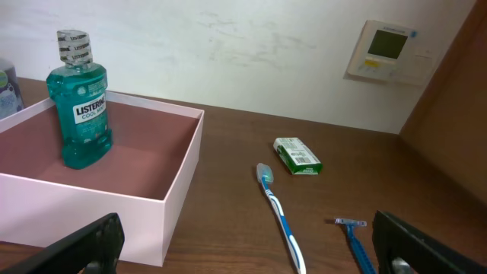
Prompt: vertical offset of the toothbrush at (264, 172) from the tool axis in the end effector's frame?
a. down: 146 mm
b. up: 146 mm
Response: a. down: 146 mm

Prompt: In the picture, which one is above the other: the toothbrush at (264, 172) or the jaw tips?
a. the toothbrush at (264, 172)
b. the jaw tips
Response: a. the toothbrush at (264, 172)

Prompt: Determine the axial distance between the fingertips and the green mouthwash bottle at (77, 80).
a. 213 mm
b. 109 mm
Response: a. 213 mm

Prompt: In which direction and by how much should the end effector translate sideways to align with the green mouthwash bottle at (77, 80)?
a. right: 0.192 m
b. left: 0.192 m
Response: b. left: 0.192 m

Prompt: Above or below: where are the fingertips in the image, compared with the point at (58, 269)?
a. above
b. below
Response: a. above

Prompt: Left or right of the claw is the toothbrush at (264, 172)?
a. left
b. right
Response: b. right

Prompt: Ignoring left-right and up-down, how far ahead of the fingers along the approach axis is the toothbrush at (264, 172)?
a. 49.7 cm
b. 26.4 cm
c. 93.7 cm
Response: b. 26.4 cm

